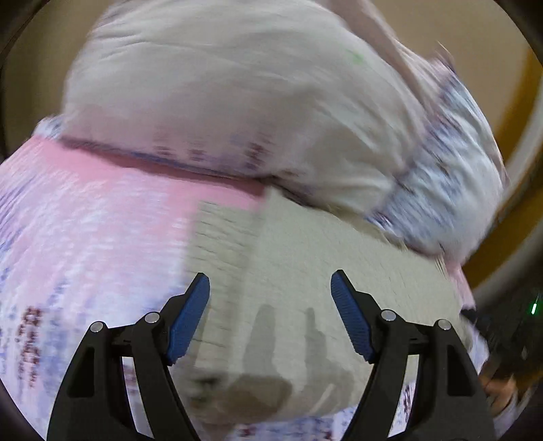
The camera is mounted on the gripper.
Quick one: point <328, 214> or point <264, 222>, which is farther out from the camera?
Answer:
point <328, 214>
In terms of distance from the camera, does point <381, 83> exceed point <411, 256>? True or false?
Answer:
False.
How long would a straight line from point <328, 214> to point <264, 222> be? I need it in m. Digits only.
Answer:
0.101
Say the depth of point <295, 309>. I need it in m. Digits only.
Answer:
0.166
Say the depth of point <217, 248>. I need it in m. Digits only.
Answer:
0.178
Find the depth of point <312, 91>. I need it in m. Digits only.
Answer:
0.171
